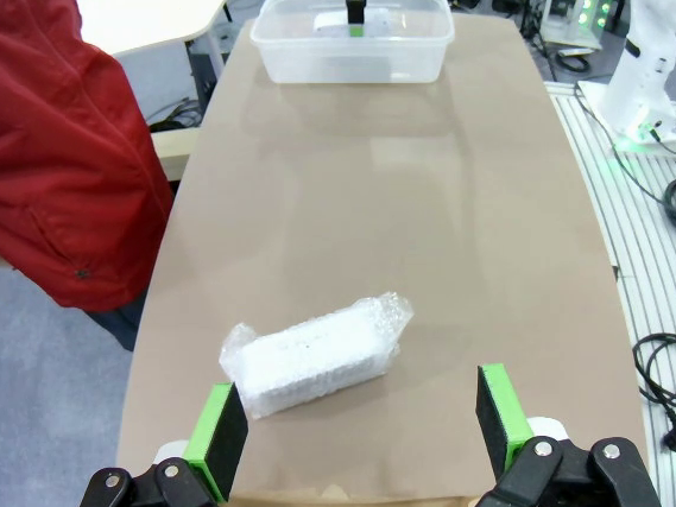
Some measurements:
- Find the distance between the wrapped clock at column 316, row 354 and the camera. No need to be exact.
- About 0.38 m from the camera.
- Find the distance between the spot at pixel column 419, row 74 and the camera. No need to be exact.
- About 0.67 m from the camera.
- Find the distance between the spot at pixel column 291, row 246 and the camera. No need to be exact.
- About 0.54 m from the camera.
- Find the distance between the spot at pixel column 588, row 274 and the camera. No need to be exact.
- About 0.48 m from the camera.
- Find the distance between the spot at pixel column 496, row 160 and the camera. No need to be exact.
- About 0.59 m from the camera.
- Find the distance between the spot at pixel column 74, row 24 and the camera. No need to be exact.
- About 0.45 m from the camera.
